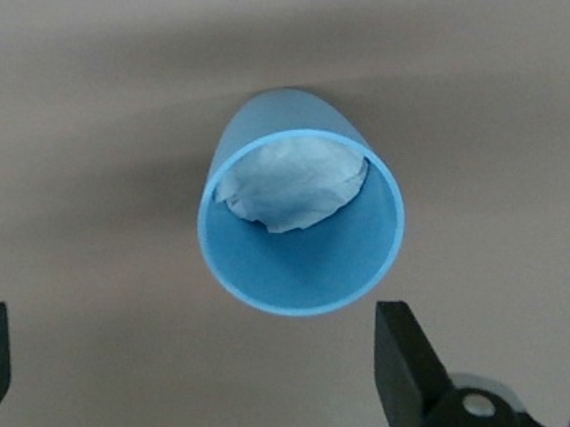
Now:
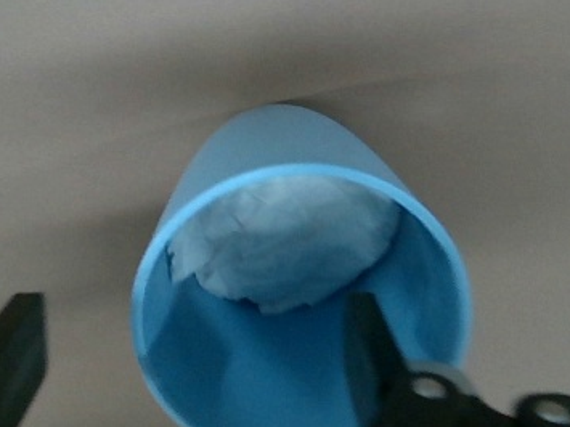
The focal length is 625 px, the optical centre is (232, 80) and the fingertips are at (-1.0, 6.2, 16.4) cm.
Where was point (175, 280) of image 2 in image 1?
[215, 203]
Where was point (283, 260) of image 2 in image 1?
[286, 196]
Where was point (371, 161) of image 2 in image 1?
[352, 130]
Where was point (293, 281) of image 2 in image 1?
[291, 211]
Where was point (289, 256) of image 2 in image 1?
[291, 193]
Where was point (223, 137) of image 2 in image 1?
[252, 109]
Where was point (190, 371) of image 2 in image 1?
[225, 260]
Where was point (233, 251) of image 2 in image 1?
[253, 187]
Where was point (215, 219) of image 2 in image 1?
[244, 164]
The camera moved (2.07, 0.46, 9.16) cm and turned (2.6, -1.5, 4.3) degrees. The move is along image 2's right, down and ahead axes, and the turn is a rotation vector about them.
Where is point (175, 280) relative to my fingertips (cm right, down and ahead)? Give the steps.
Same point in image 1: (215, 203)
Lens distortion: small
Corrected for the turn = (215, 203) rotated by (-2.6, 1.5, -4.3) degrees = (242, 233)
Parallax in x = 242 - 175 = 67 px
Pixels from centre = 242 - 232 = 10 px
Depth = (focal length * move right - pixels from centre * move ahead) / parallax = (625 * 2.07 - 10 * 9.16) / 67 = (1293.75 - 91.6) / 67 = 1202.15 / 67 = 17.9 cm
Right of the camera = (x - centre x) * depth / focal length = (175 - 232) * 17.9 / 625 = -1.6 cm
Down from the camera = (y - centre y) * depth / focal length = (280 - 80) * 17.9 / 625 = 5.7 cm
Offset = (right, down, depth) - fingertips = (-1.6, 5.7, 17.9) - (-1.0, 6.2, 16.4) = (-0.6, -0.5, 1.5) cm
Would the fingertips close on that exact spot? no
